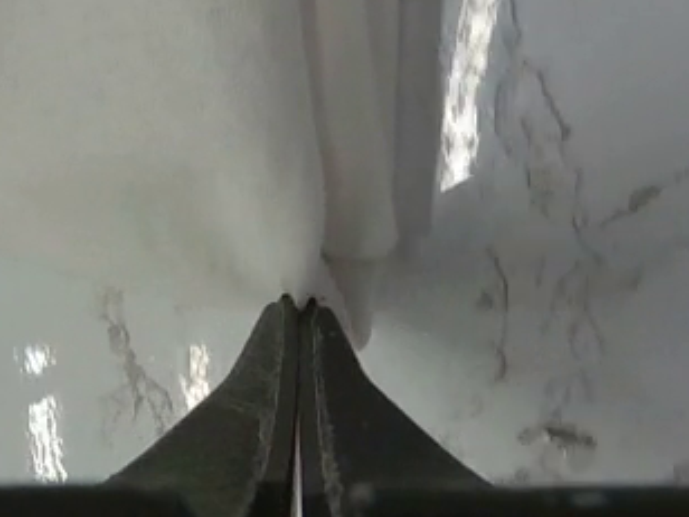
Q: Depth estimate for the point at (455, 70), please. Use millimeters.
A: Roughly 133 millimeters.
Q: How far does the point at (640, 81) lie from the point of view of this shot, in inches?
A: Roughly 4.7 inches.
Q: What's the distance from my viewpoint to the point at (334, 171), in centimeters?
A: Roughly 14.3 centimeters.
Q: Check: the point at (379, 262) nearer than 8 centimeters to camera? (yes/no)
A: No.
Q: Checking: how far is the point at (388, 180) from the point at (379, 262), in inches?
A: Roughly 0.7 inches.
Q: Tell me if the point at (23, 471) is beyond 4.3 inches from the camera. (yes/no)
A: Yes.
